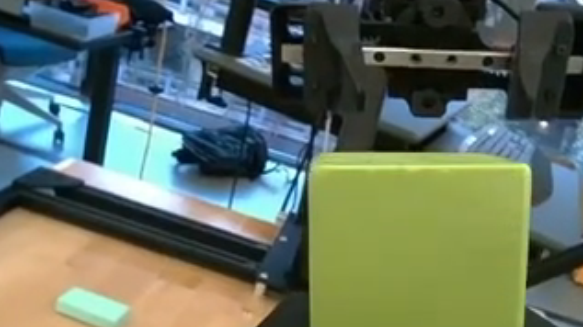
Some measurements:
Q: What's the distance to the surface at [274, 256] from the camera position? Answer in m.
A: 0.752
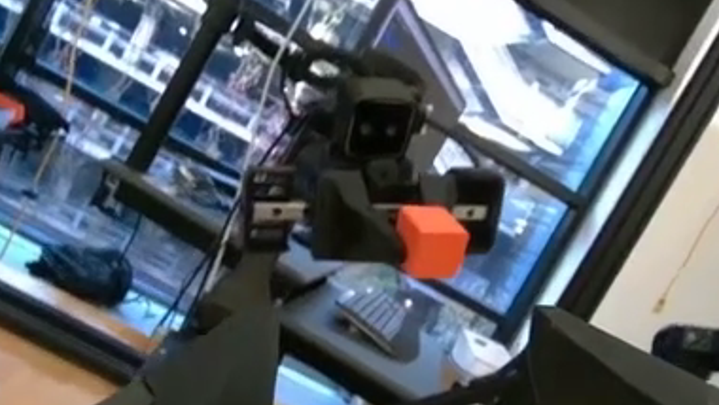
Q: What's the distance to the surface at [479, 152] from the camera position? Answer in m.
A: 3.687
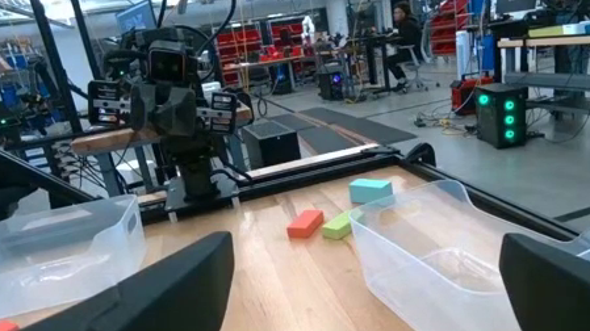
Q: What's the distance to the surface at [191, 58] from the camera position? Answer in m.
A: 0.580
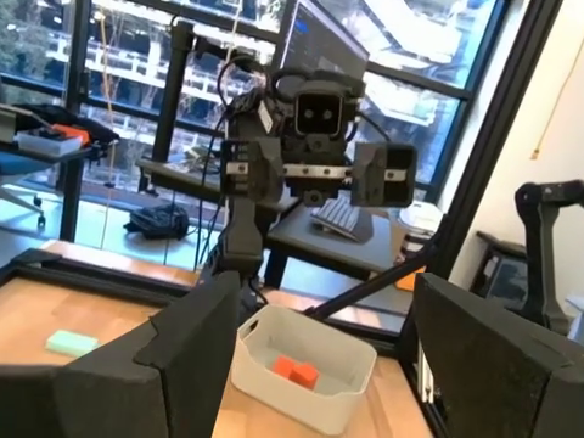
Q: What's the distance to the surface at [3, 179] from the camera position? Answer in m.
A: 2.626
